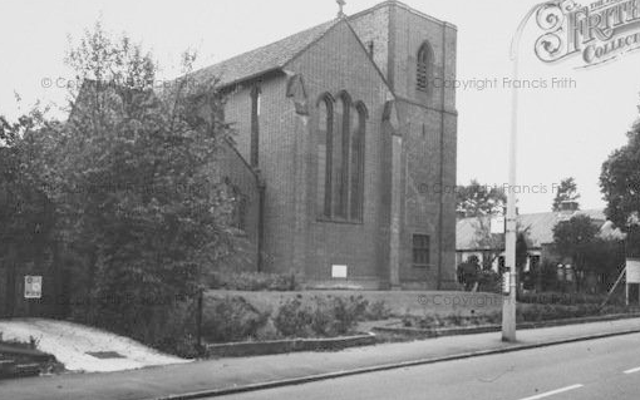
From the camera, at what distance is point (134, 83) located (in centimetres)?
1947

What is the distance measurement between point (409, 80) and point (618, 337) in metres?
20.6

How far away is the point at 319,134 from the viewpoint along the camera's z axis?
3443cm

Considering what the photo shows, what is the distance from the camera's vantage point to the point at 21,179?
21.5m

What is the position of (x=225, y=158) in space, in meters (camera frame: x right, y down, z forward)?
(-4.08, -1.79, 32.75)

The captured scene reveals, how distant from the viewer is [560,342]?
781 inches

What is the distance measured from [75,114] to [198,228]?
516 centimetres

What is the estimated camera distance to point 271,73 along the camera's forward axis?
112ft

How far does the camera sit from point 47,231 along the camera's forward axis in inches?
844

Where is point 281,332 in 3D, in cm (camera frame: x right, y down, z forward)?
(-91, 316, 1810)

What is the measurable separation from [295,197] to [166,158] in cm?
1520

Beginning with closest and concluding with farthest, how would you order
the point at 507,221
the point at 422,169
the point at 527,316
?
the point at 507,221, the point at 527,316, the point at 422,169

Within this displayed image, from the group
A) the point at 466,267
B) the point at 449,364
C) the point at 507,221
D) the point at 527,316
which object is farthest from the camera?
the point at 466,267

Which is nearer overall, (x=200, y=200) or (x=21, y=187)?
(x=200, y=200)

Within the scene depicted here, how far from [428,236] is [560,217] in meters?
29.7

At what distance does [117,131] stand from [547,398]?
11186mm

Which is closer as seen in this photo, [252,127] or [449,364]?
[449,364]

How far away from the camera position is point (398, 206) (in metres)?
36.6

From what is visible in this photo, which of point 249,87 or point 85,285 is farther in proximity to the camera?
point 249,87

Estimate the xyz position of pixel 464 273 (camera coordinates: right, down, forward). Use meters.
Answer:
(9.22, 4.71, 48.22)

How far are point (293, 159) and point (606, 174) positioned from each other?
20.2m

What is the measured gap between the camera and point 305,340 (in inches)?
674

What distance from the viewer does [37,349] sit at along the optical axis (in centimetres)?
1440
